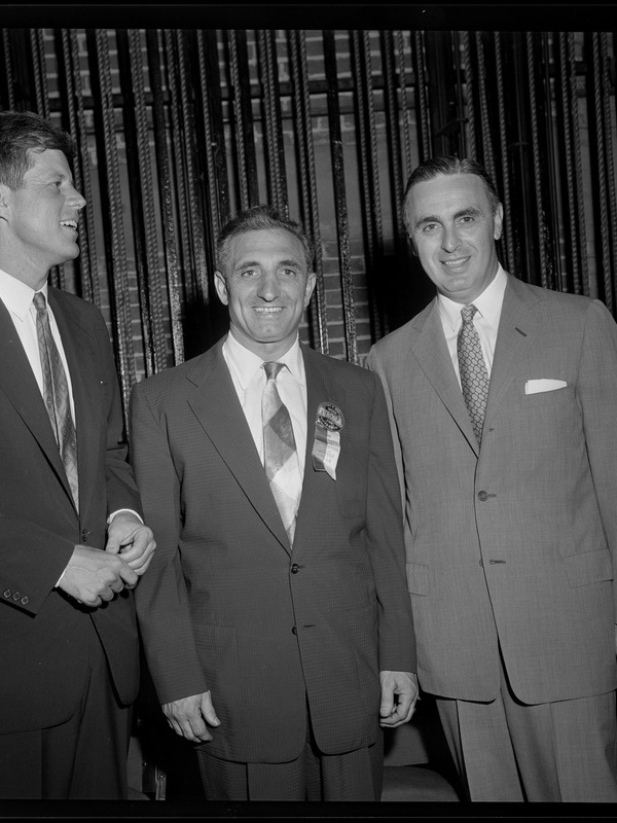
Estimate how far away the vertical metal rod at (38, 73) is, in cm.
284.4
